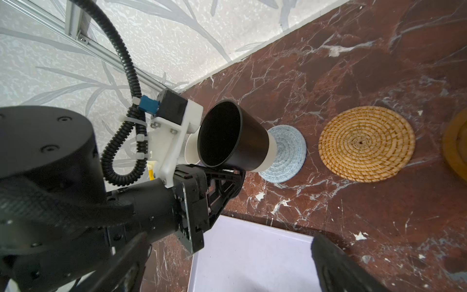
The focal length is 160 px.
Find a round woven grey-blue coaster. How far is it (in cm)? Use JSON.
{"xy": [288, 157], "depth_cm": 30.3}
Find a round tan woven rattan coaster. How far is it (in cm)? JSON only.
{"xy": [366, 142], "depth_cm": 23.3}
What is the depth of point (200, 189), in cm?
15.9
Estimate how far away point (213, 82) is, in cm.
57.8
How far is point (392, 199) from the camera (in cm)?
20.3
